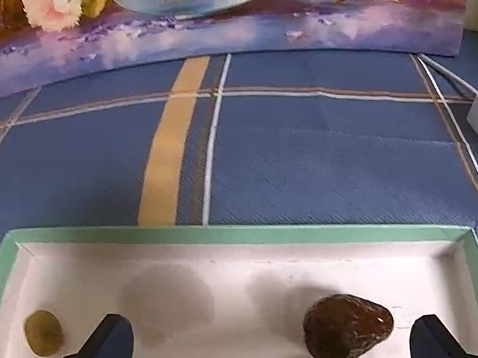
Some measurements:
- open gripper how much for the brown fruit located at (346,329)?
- 41 mm
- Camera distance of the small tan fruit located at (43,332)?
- 162 mm
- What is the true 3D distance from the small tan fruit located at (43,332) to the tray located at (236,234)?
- 125 mm
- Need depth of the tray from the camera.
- 188 mm
